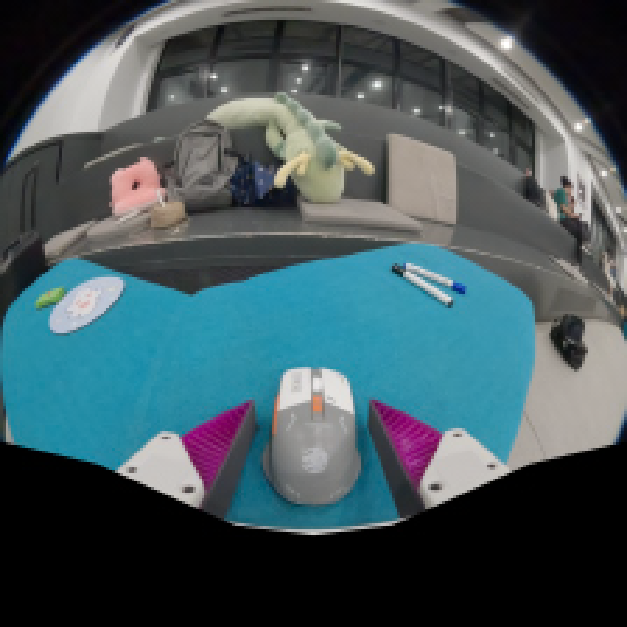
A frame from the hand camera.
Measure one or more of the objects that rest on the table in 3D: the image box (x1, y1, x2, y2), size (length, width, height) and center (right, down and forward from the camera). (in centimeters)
1. gray computer mouse: [263, 367, 361, 504], [11.3, 6.7, 4.3], [-0.2, 8.8, 16.8] cm

